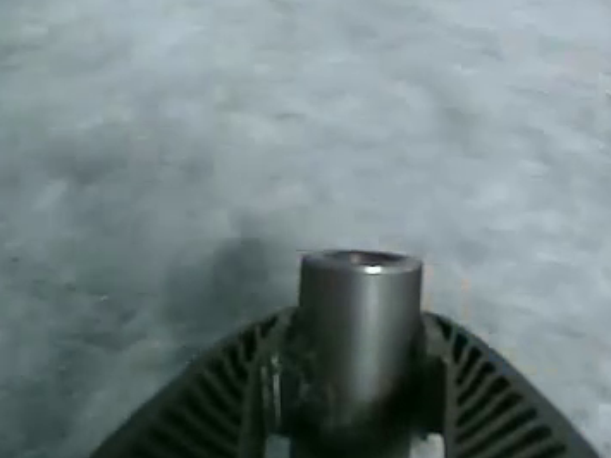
- the point at (573, 111) vs the sleeve at (358, 303) nearer: the sleeve at (358, 303)
- depth of the point at (92, 383): 18.0 cm
- the point at (229, 164) depth: 21.4 cm
- the point at (419, 45) depth from viewpoint: 24.4 cm
- the point at (286, 291) camera distance: 19.3 cm
- distant one of the point at (565, 37), the point at (439, 300): the point at (565, 37)
